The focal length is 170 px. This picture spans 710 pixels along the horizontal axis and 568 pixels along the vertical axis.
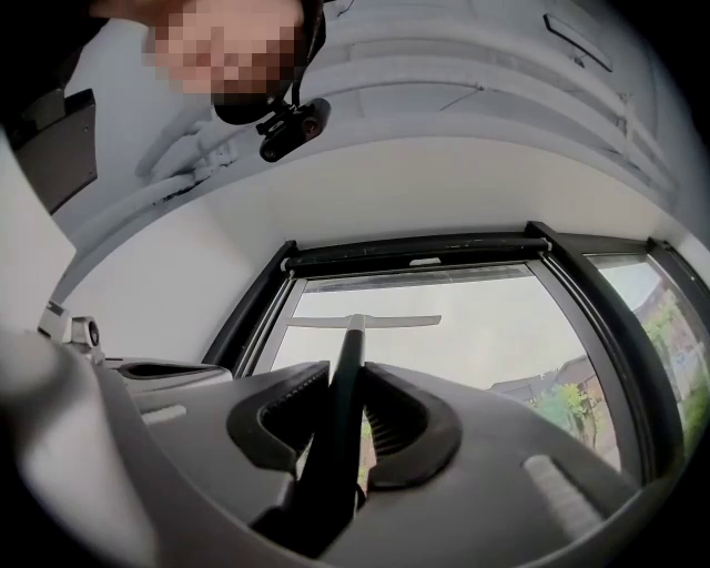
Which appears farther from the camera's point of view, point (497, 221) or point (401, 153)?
point (497, 221)

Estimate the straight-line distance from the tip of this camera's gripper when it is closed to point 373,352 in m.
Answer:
0.294

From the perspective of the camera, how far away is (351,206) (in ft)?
1.569

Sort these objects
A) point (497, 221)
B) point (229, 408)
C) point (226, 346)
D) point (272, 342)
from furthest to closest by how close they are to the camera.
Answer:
point (497, 221)
point (272, 342)
point (226, 346)
point (229, 408)

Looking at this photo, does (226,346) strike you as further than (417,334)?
No

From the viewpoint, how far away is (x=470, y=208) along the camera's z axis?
42.6cm

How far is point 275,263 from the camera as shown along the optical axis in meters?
0.470

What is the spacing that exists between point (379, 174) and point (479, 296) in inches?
17.05

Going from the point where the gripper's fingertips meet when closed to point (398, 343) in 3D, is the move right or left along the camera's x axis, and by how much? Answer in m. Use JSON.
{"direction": "right", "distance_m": 0.115}

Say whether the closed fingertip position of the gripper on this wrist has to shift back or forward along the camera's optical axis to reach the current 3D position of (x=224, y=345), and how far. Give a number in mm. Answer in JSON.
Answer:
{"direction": "forward", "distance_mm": 168}

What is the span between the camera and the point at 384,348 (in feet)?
1.226

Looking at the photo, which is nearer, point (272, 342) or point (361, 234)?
point (272, 342)

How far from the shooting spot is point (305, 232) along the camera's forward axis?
55.2 centimetres

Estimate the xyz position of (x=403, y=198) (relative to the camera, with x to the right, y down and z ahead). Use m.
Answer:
(0.144, -0.239, 0.443)

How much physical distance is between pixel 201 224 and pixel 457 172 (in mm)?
635

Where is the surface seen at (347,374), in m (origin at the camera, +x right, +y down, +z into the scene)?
(-0.003, 0.060, 0.100)

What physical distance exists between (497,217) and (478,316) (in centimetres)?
33.8

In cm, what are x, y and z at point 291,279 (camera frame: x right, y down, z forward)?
(-17.9, -0.6, 46.9)

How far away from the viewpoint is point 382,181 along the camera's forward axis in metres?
0.418

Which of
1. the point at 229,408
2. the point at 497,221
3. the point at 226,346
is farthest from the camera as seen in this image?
the point at 497,221

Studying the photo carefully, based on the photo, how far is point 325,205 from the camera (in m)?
0.484

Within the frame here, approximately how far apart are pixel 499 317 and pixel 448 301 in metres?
0.143

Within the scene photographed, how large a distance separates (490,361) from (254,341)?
515 millimetres

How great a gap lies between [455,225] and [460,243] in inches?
4.93

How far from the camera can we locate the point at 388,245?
44.0 centimetres

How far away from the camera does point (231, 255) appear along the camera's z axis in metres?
0.350

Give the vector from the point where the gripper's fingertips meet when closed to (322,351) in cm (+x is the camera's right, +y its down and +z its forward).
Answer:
(-6.9, 12.0, 28.6)
